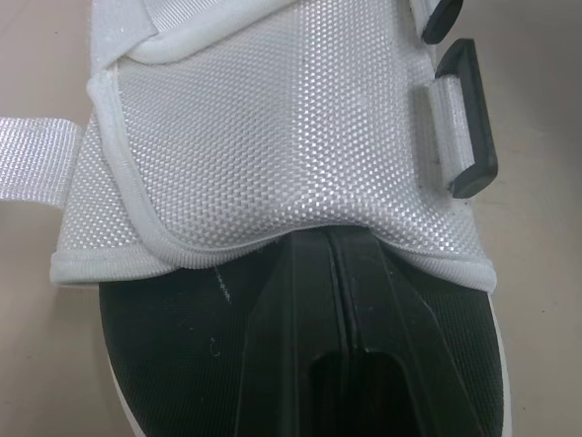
Operator: From the camera, how far is the point at (48, 367) in inches?
Robot: 4.3 inches
Operator: From the camera, how far is the point at (98, 198) in inches?
Robot: 4.1 inches
Operator: From the camera, how far is the point at (467, 337) in inches?
Robot: 3.4 inches
Operator: From the camera, how far is the point at (170, 73) in inches?
Robot: 4.6 inches
Operator: From the camera, how far is the point at (184, 92) in inches?
Robot: 4.4 inches
Operator: From the camera, how far is the point at (427, 141) in inches?
Robot: 3.8 inches
Operator: What's the depth to the point at (85, 269) in inches?
Robot: 3.9 inches
